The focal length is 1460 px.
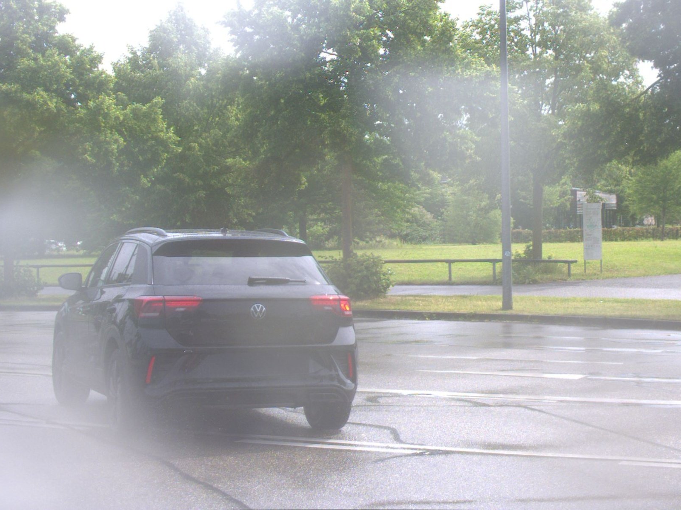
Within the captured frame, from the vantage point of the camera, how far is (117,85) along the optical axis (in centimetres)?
3847

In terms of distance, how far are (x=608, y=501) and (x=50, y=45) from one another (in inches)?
1279

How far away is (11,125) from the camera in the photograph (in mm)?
37771

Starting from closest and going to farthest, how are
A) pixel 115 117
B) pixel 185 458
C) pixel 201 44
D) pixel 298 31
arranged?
pixel 185 458 → pixel 298 31 → pixel 115 117 → pixel 201 44

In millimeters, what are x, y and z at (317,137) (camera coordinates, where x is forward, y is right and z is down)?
(32314, -505, -2582)

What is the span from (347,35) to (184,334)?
21.9 m

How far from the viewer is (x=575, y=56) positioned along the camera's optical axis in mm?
38300

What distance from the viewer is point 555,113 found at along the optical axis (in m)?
39.3

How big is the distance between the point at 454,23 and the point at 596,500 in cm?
2707

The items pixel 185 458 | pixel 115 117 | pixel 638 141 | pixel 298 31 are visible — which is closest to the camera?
pixel 185 458

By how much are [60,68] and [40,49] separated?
3.26 ft

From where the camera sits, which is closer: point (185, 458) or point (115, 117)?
point (185, 458)

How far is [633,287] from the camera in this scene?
35.6 meters

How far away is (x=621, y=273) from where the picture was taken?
40839 millimetres

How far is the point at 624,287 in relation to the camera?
117ft

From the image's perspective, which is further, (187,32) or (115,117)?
(187,32)

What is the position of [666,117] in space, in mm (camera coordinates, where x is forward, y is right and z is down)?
(27357, 6124, -2571)

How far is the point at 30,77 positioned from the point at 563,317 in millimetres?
16720

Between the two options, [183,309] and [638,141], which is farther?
[638,141]

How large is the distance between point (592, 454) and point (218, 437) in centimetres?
255

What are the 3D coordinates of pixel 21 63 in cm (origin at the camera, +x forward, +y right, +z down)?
(3717, -814, -486)

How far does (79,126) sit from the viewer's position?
123 feet

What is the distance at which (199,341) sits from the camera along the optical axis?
9814 mm
